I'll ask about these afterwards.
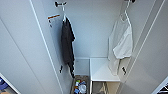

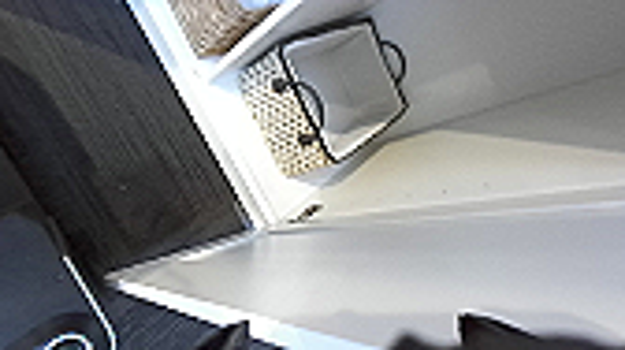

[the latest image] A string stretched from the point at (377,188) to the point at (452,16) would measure 0.456 metres.
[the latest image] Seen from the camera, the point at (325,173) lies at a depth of 0.960 metres.
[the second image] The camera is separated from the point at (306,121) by 0.724 metres.
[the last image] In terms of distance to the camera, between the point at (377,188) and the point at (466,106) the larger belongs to the point at (466,106).
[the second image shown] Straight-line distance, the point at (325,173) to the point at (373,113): 0.222 metres.
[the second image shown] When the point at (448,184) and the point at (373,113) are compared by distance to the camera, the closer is the point at (448,184).
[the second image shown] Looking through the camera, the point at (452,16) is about 0.778 metres away.
